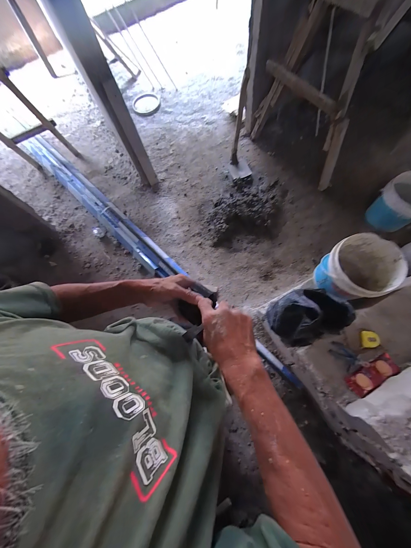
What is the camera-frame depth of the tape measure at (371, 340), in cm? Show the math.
Opposite edges: (360, 339), (380, 339)
Actual size across the line of sight ≈ 8.8 cm
Size in the image = 380 − 360 = 20 px
Focal length ≈ 200 px
Depth = focal length × actual size / size in the image = 200 × 8.8 / 20 = 88.0 cm
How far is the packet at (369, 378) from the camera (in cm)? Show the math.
Opposite edges: (350, 389), (392, 360)
Actual size across the line of sight ≈ 21.7 cm
Size in the image = √((392 − 350)² + (389 − 360)²) = 51 px
Depth = focal length × actual size / size in the image = 200 × 21.7 / 51 = 85.1 cm
